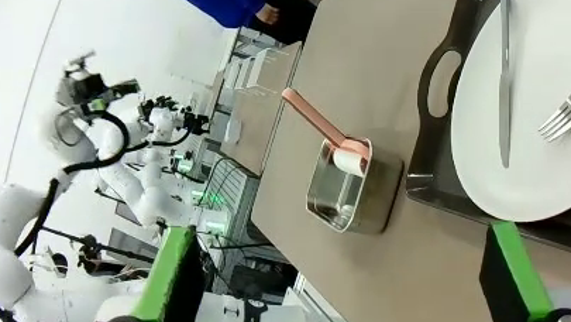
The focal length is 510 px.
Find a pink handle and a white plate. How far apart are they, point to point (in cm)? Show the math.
Pink handle: at (289, 95), depth ≈ 68.7 cm
White plate: at (566, 6), depth ≈ 45.3 cm
Difference in the image plane ≈ 29.9 cm
Depth difference = 68.7 - 45.3 = 23.4 cm
Distance = √(difference in the image plane² + depth difference²) = √(29.9² + 23.4²) = 38.0 cm
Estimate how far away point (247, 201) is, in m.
2.159
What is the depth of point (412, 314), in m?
0.536
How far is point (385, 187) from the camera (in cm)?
64.4
